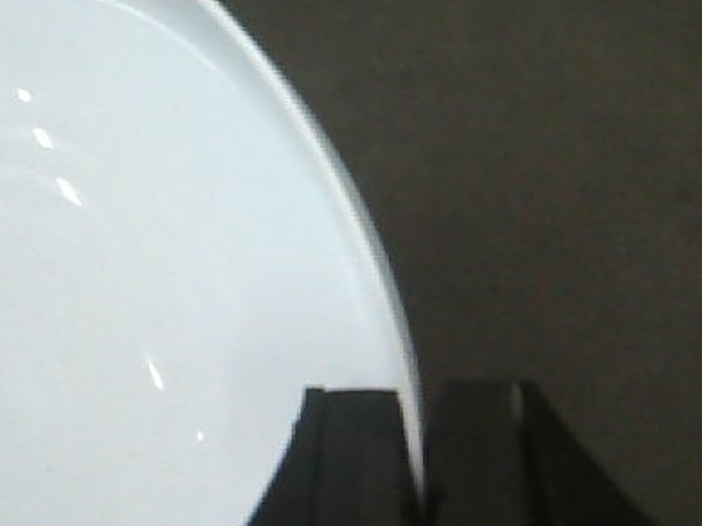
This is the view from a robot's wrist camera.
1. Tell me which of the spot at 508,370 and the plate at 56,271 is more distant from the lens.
Farther: the spot at 508,370
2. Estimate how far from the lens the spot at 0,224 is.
16.7 cm, roughly.
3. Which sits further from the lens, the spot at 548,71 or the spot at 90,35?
The spot at 548,71 is more distant.
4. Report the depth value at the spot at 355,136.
Close to 49.5 cm.
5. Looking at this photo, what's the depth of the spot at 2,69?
It's roughly 16.4 cm from the lens.
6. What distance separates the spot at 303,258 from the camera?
Close to 14.3 cm.
